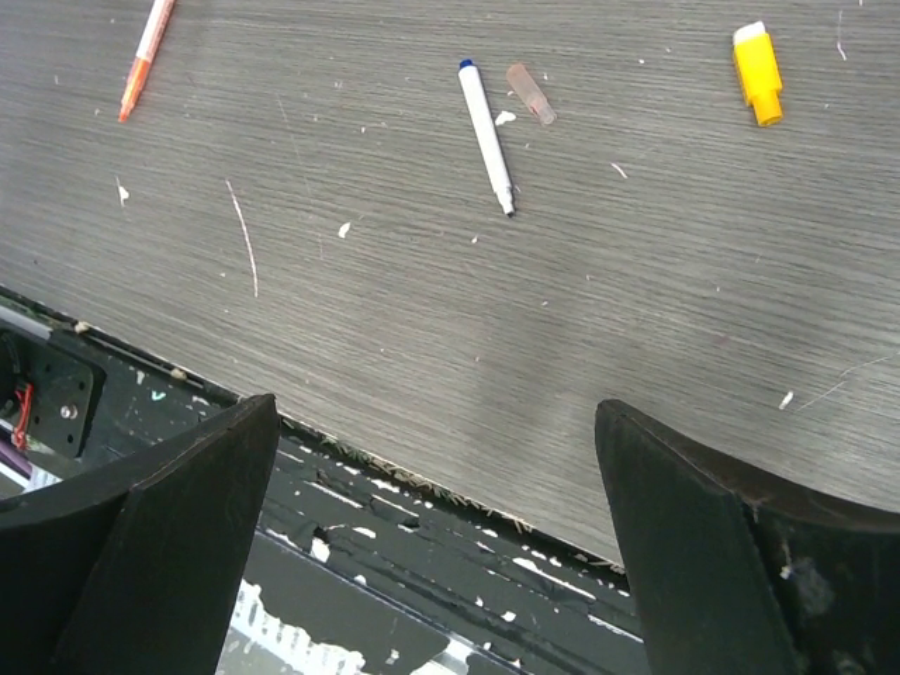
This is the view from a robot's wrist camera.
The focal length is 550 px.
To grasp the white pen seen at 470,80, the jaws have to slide right.
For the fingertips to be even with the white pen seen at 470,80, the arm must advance 19.8 cm.
